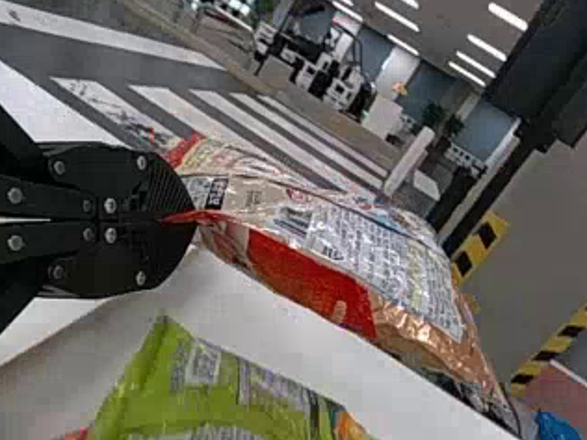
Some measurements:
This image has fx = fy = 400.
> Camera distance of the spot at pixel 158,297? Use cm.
44
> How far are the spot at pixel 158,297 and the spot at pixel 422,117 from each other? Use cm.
1421
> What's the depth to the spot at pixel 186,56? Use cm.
571
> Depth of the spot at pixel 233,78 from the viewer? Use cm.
604
